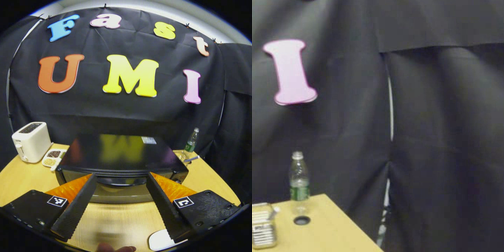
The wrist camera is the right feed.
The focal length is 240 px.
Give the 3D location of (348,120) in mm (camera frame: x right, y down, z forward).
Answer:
(-131, -27, 1043)

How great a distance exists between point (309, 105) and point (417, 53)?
0.540m

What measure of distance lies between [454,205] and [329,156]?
58.5 centimetres

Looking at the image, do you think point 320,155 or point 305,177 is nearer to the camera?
point 305,177

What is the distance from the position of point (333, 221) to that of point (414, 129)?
22.93 inches

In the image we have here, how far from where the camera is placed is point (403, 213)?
1082 millimetres

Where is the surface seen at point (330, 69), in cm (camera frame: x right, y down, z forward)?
(-18.3, -27.3, 99.0)

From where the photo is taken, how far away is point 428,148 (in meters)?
0.990

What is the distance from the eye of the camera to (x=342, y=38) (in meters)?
1.025

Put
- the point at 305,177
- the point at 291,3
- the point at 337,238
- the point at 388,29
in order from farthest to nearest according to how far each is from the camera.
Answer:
the point at 388,29 → the point at 291,3 → the point at 305,177 → the point at 337,238

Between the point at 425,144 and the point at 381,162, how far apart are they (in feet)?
0.876

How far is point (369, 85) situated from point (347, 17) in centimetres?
39.0

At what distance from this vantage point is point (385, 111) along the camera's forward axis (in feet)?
3.758

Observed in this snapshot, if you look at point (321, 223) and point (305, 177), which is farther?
point (305, 177)

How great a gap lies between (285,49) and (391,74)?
1.599 ft

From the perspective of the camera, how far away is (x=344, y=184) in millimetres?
1042

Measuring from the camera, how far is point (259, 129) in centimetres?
79.9

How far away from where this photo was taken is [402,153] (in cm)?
110.3

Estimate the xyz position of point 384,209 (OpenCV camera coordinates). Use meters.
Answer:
(0.063, 0.490, 1.221)

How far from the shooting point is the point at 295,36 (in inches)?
35.04

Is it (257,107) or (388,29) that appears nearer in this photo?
(257,107)

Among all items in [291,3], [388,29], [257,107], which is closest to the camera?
[257,107]

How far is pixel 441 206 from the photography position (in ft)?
3.048
